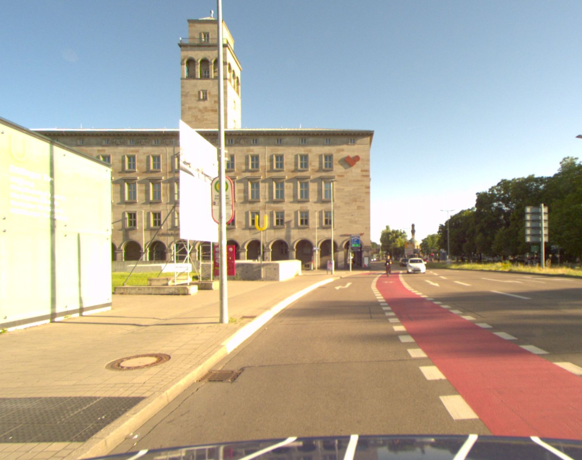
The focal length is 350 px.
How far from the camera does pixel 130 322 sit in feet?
31.8

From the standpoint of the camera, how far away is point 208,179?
17.7m

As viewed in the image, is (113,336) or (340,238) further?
(340,238)

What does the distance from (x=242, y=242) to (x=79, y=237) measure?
43373 millimetres

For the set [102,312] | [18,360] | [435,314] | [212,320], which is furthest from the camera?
[102,312]

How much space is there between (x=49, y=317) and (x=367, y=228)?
44.8m

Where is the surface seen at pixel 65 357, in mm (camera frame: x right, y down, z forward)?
(-3567, 2109, 6386)

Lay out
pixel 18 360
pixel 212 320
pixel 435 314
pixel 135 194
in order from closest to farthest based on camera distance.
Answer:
pixel 18 360
pixel 435 314
pixel 212 320
pixel 135 194

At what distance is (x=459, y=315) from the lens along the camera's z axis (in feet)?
27.2

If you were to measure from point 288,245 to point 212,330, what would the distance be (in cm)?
5383

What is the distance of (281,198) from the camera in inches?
2096

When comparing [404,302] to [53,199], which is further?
[404,302]

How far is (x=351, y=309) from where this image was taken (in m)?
10.2

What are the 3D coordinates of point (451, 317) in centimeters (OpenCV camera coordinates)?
(408, 218, 811)

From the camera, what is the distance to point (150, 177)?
56781 millimetres

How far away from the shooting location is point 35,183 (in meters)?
8.96

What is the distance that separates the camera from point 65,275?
9.60m

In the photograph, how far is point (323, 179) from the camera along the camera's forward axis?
5212 cm

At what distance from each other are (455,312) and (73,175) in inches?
411

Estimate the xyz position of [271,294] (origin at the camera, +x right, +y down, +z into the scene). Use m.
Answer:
(-0.65, 2.77, 15.13)

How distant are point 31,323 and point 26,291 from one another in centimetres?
70

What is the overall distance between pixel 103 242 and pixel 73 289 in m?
1.71

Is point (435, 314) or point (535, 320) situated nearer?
point (535, 320)
